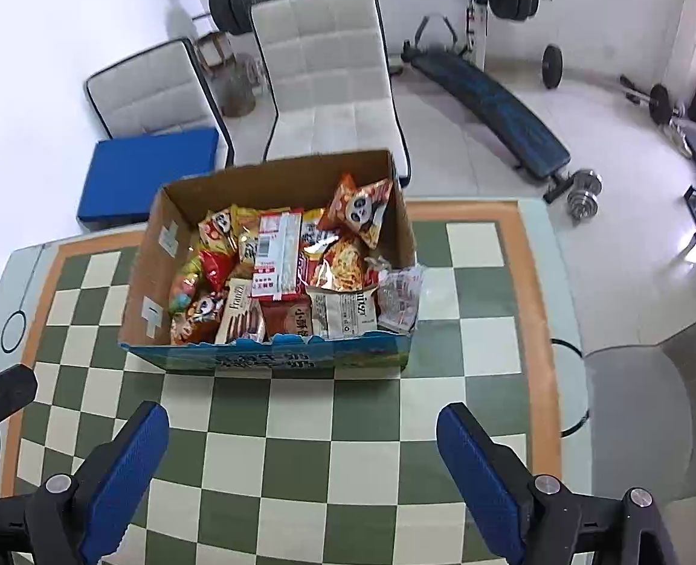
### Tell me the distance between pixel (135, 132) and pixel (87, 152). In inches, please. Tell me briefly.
A straight line from pixel (135, 132) to pixel (87, 152) would be 7.3 in long.

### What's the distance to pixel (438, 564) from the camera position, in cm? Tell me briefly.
Looking through the camera, pixel (438, 564) is about 31.4 cm away.

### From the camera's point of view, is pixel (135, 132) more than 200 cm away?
no

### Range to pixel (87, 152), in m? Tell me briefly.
Pixel (87, 152) sits 0.987 m from the camera.

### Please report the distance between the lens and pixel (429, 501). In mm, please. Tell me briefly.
Pixel (429, 501) lies at roughly 361 mm from the camera.

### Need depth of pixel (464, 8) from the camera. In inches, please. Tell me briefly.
The camera is separated from pixel (464, 8) by 65.1 in.

